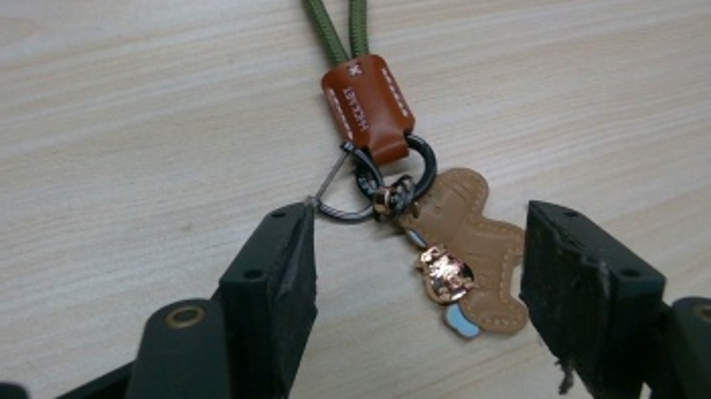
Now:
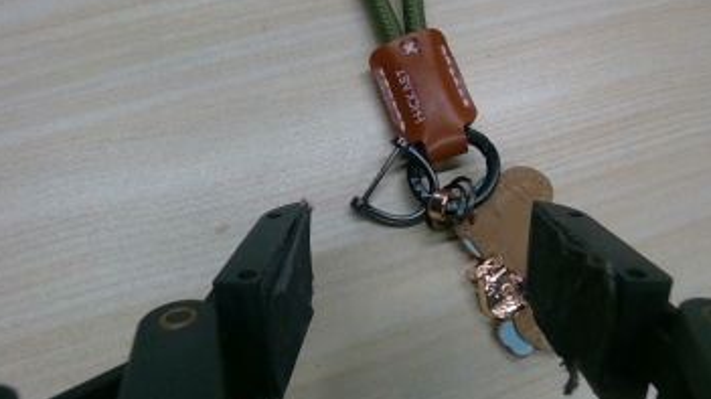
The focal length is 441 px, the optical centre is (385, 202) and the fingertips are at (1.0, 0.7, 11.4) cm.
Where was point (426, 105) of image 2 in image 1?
[369, 115]
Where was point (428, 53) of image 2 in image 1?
[371, 74]
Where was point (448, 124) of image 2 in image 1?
[390, 132]
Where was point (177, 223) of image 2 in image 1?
[145, 223]
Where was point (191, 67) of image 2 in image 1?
[165, 93]
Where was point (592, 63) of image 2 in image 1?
[520, 85]
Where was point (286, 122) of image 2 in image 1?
[248, 136]
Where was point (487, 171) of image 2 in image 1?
[425, 168]
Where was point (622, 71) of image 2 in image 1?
[547, 91]
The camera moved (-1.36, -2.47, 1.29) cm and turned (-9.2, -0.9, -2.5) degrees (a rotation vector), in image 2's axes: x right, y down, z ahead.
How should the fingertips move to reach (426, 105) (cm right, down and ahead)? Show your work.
In image 1: (369, 115)
Lens distortion: small
Corrected for the turn = (369, 115) rotated by (9.2, 0.9, 2.5) degrees = (381, 38)
Shift in y = 38 - 105 = -67 px
Pixels from centre = 38 - 202 = -164 px
Depth = (focal length * move down - pixels from centre * move ahead) / shift = (441 * (-2.47) - (-164) * 1.29) / (-67) = (-1089.27 - (-211.56)) / (-67) = -877.71 / (-67) = 13.1 cm
Right of the camera = (x - centre x) * depth / focal length = (426 - 385) * 13.1 / 441 = 1.2 cm
Down from the camera = (y - centre y) * depth / focal length = (105 - 202) * 13.1 / 441 = -2.9 cm
From the fingertips = (right, down, depth) - fingertips = (1.2, -2.9, 13.1) - (1.0, 0.7, 11.4) = (0.2, -3.6, 1.7) cm
Between the fingers? no
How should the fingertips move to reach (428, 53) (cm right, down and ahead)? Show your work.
In image 1: (371, 74)
Lens distortion: small
Corrected for the turn = (371, 74) rotated by (9.2, 0.9, 2.5) degrees = (385, -8)
Shift in y = -8 - 53 = -61 px
Pixels from centre = -8 - 202 = -210 px
Depth = (focal length * move down - pixels from centre * move ahead) / shift = (441 * (-2.47) - (-210) * 1.29) / (-61) = (-1089.27 - (-270.9)) / (-61) = -818.37 / (-61) = 13.4 cm
Right of the camera = (x - centre x) * depth / focal length = (428 - 385) * 13.4 / 441 = 1.3 cm
Down from the camera = (y - centre y) * depth / focal length = (53 - 202) * 13.4 / 441 = -4.5 cm
From the fingertips = (right, down, depth) - fingertips = (1.3, -4.5, 13.4) - (1.0, 0.7, 11.4) = (0.3, -5.2, 2.0) cm
Between the fingers? no
